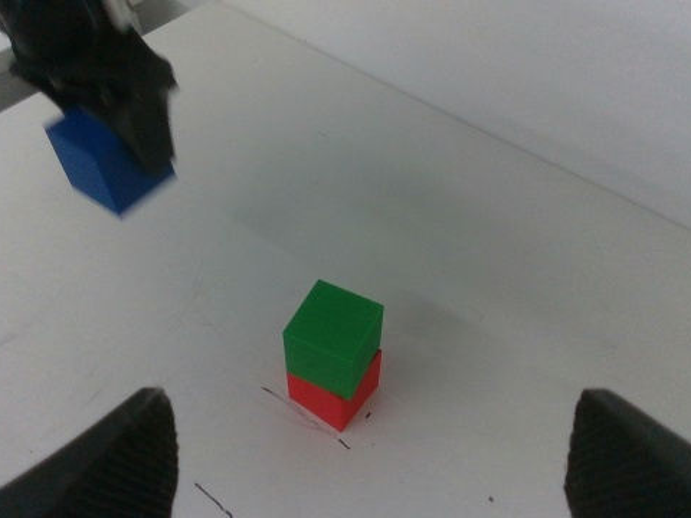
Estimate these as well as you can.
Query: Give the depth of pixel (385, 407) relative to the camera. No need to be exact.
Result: 49 cm
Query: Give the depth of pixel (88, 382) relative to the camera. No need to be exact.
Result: 50 cm
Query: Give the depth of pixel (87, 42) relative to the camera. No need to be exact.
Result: 34 cm
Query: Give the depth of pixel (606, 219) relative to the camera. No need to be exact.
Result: 63 cm
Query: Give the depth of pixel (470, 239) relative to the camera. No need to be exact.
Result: 61 cm
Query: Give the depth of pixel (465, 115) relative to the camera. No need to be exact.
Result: 71 cm
